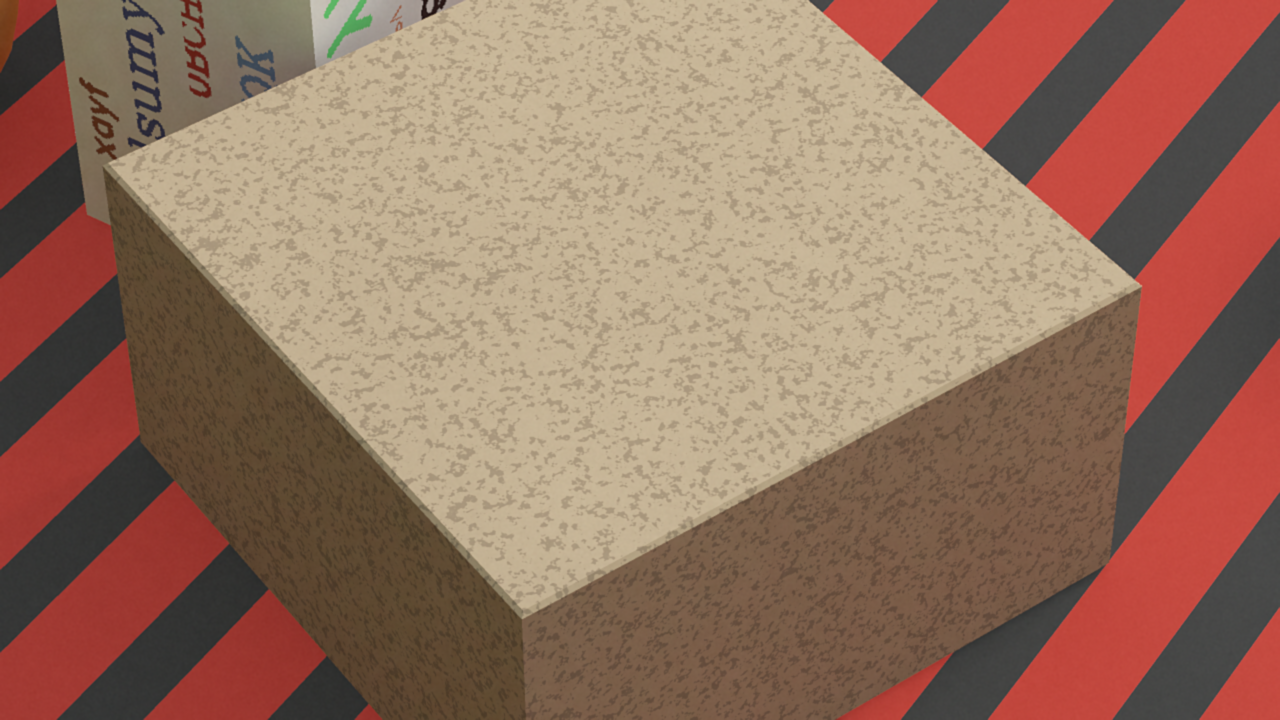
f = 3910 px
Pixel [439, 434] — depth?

approx. 63.9 centimeters

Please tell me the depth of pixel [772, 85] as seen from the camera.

approx. 70.0 centimeters

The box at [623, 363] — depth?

approx. 65.0 centimeters

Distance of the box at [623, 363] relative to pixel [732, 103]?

approx. 6.8 centimeters

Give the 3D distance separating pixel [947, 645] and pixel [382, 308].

approx. 12.0 centimeters

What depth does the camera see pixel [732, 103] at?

approx. 69.6 centimeters

